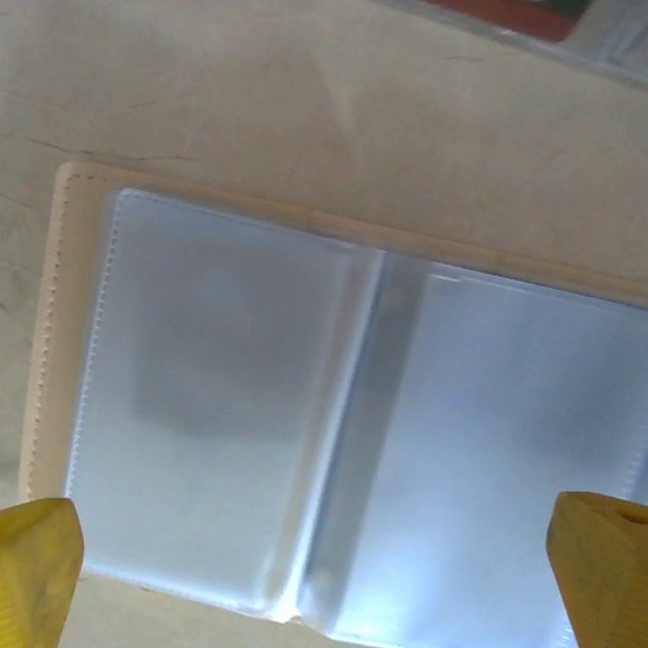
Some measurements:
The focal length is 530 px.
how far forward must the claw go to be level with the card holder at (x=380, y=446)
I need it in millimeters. ~29 mm
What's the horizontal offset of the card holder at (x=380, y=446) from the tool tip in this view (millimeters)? 15 mm to the right
